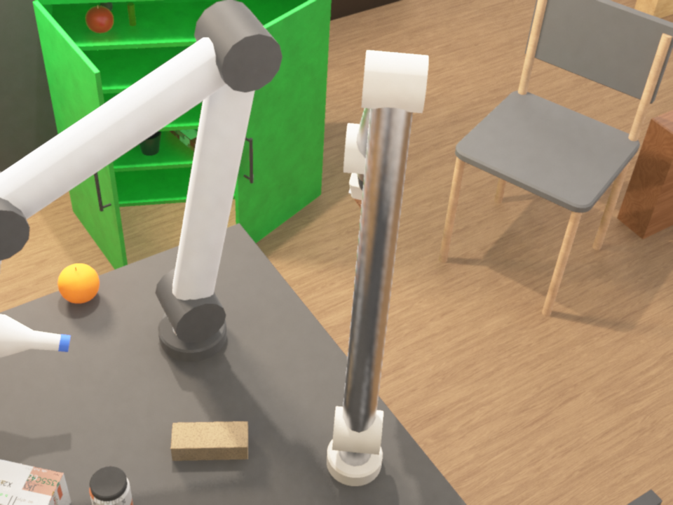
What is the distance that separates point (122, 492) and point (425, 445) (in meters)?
1.213

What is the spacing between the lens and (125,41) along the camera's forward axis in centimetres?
281.8

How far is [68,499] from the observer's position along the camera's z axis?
1.633 metres

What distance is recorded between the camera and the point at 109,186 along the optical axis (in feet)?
8.894

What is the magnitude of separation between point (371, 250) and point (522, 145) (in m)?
1.547

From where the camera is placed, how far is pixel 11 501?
60.84 inches

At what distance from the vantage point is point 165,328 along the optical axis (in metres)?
1.900

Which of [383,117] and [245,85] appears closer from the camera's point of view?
[383,117]

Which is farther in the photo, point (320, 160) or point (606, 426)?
point (320, 160)

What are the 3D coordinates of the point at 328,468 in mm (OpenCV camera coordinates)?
(-15, 391, 1717)

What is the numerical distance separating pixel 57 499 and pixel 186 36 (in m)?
1.657

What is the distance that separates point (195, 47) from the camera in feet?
4.885

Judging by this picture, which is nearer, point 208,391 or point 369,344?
point 369,344

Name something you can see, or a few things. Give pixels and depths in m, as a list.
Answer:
- jar [110,487]: 1.550 m

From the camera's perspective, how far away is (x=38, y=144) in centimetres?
326.2

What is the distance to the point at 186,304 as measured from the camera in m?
1.801

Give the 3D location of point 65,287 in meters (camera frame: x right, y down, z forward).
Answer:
(-0.552, 0.072, 1.934)

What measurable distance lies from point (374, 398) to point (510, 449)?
1133mm
